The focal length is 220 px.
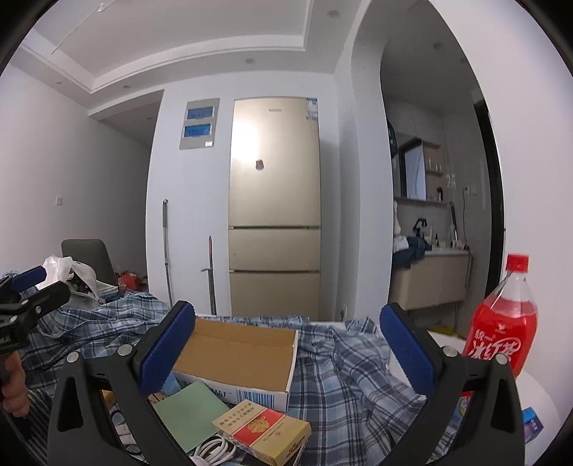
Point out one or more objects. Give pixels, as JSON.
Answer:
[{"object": "red soda bottle", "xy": [503, 322]}, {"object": "white table", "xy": [537, 387]}]

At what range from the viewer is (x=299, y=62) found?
1510 millimetres

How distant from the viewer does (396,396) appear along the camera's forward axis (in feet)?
0.640

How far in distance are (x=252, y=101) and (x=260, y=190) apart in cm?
58.1

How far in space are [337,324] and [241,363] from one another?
0.895 feet

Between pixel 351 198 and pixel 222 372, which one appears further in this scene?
pixel 351 198

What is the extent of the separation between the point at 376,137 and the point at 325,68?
996mm

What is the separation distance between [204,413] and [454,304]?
230.3cm

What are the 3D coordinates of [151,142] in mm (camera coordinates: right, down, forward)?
(-2271, -1641, 2952)

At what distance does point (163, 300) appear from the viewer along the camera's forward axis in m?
1.722

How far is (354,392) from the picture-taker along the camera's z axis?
239 mm

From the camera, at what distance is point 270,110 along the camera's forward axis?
1.169 meters

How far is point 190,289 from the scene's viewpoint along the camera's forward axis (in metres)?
1.721

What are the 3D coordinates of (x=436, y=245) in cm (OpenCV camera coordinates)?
(140.5, 5.2, 170.7)

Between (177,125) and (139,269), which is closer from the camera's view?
(177,125)

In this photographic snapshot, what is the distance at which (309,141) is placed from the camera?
1185mm

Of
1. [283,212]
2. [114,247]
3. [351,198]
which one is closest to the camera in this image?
[283,212]

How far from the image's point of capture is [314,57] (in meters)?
1.432
